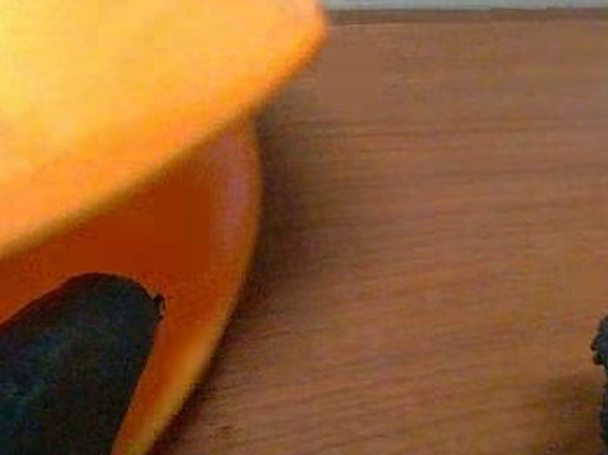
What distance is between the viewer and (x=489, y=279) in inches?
6.13

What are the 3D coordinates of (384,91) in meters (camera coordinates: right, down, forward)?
(0.025, -0.042, 0.218)

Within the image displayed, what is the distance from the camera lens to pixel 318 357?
134 mm

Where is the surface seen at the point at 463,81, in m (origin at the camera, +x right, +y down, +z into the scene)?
(0.052, -0.048, 0.229)

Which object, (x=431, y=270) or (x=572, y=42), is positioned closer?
(x=431, y=270)

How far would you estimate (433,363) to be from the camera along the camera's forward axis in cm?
13.6

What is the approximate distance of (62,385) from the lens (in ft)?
0.238

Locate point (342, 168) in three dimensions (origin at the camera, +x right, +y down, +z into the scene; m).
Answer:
(0.010, -0.015, 0.182)

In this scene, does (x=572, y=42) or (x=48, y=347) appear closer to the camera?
(x=48, y=347)

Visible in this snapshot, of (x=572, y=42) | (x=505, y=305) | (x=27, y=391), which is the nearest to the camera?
(x=27, y=391)

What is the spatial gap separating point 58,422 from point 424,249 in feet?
0.346

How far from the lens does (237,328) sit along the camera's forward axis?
0.449ft

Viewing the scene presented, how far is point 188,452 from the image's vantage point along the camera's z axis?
0.383ft

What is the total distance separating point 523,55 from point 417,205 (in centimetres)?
11.0

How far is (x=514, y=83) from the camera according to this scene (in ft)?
0.761

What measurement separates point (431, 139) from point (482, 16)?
0.349 feet

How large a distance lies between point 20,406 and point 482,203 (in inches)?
5.28

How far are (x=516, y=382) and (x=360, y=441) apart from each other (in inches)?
1.35

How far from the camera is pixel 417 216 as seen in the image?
0.560 ft

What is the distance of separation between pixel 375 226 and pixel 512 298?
3.5 centimetres

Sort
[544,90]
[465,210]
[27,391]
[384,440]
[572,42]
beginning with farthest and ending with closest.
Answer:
[572,42] → [544,90] → [465,210] → [384,440] → [27,391]

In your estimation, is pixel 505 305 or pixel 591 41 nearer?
pixel 505 305

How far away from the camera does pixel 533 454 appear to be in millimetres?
122
